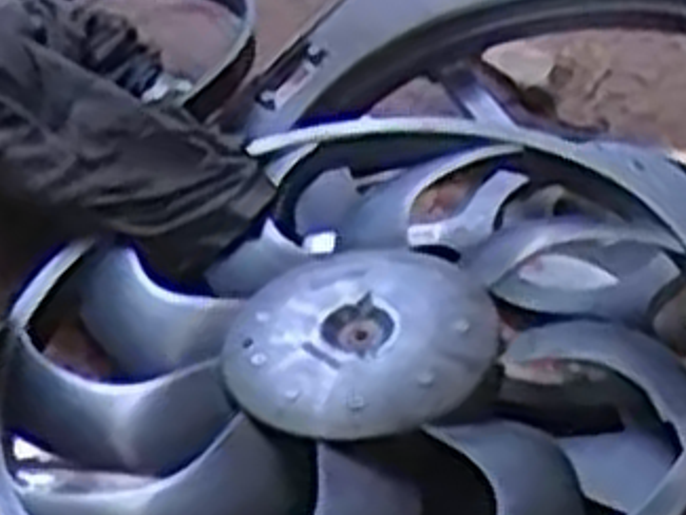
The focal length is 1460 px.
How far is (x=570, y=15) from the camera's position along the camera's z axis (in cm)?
101.2

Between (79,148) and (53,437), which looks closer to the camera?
(53,437)

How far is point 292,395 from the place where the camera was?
0.76 metres

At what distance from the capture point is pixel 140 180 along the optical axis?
88.7 cm

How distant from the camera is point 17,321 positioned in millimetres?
861

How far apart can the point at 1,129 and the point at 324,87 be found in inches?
9.16

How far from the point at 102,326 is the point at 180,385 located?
0.10 meters

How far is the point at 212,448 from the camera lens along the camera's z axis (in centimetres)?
76.0

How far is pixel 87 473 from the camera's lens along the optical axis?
0.78 meters

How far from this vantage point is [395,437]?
72.7 cm

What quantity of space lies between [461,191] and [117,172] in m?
0.28

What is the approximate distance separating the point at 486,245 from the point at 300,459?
25.5 centimetres

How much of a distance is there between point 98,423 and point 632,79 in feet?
1.95

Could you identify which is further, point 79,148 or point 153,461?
point 79,148

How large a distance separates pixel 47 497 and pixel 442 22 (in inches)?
16.79

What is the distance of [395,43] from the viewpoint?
39.95 inches

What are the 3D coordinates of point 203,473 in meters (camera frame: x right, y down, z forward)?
(-0.071, 0.111, 0.760)

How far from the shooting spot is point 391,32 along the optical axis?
1026mm

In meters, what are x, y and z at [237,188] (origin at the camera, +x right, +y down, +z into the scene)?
(-0.061, -0.040, 0.882)

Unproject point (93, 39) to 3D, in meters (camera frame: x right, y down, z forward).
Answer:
(-0.156, -0.138, 0.967)
